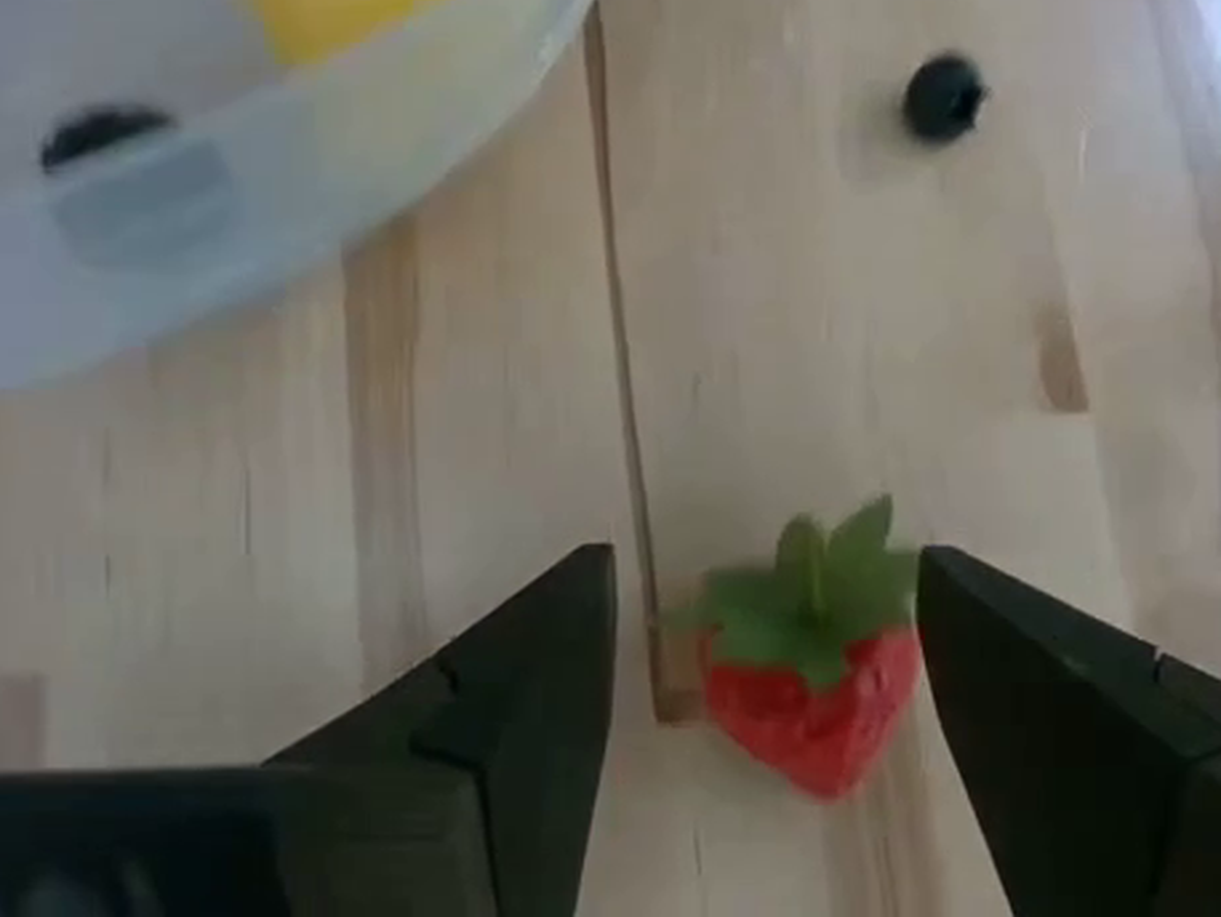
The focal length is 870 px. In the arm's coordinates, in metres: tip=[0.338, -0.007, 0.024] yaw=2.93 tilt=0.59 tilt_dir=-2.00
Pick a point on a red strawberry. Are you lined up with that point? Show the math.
Red strawberry: pixel (809, 665)
Spot straight below the gripper: (748, 591)
Offset right in the image ≈ 0.007 m
Offset up in the image ≈ -0.011 m
Image right, in the arm's axes = (cos(yaw), sin(yaw)) = (cos(2.93), sin(2.93)) = (-0.978, 0.210)
Image up, in the arm's axes = (-sin(yaw), cos(yaw)) = (-0.210, -0.978)
Move = offset right × image right + offset up × image up = 0.007 × (-0.978, 0.210) + (-0.011) × (-0.210, -0.978) = (-0.005, 0.012) m
Goal = tip + move = (0.338, -0.007) + (-0.005, 0.012) = (0.333, 0.005) m
Distance to move = √((-0.005)² + 0.012²) = 0.013 m
Lined up (within 0.02 m)? 0.013 < 0.02, so yes
